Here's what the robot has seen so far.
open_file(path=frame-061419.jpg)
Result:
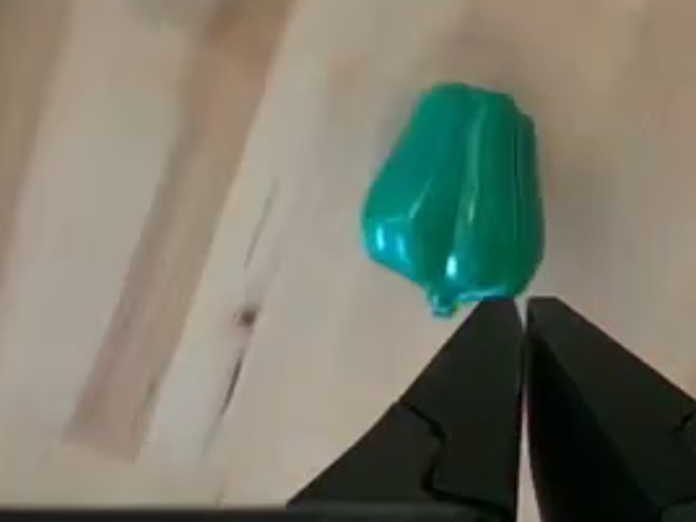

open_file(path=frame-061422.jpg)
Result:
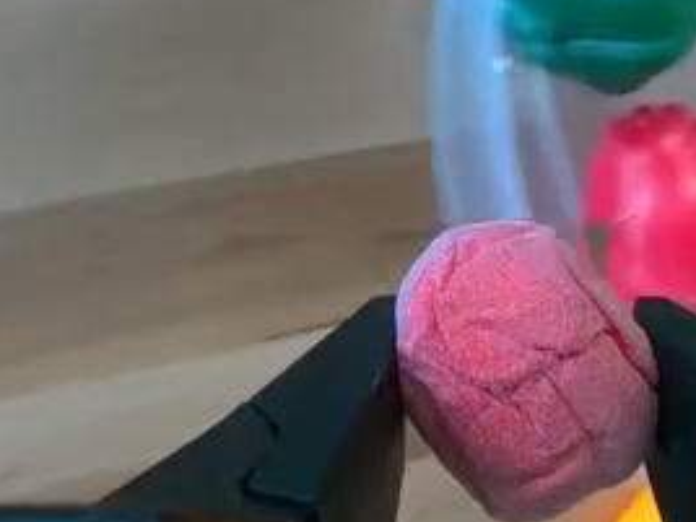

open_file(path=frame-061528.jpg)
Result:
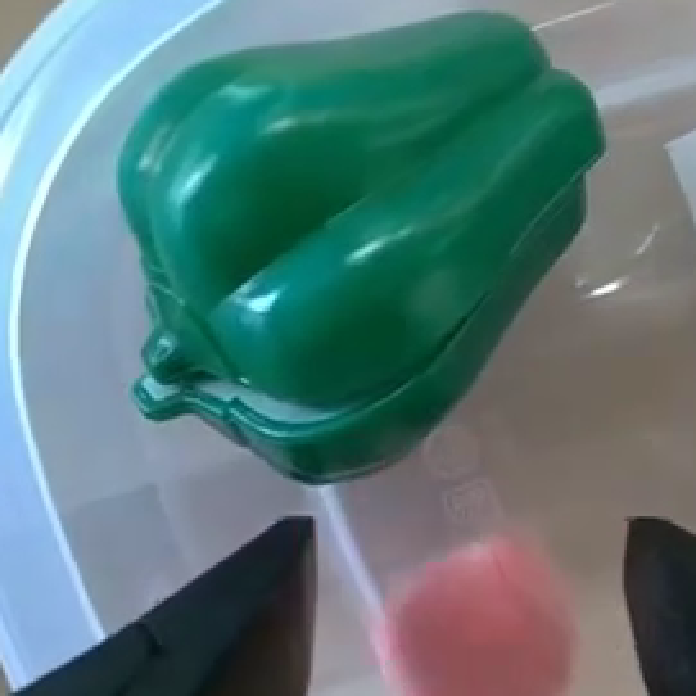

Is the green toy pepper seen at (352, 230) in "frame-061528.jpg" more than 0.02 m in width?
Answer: yep
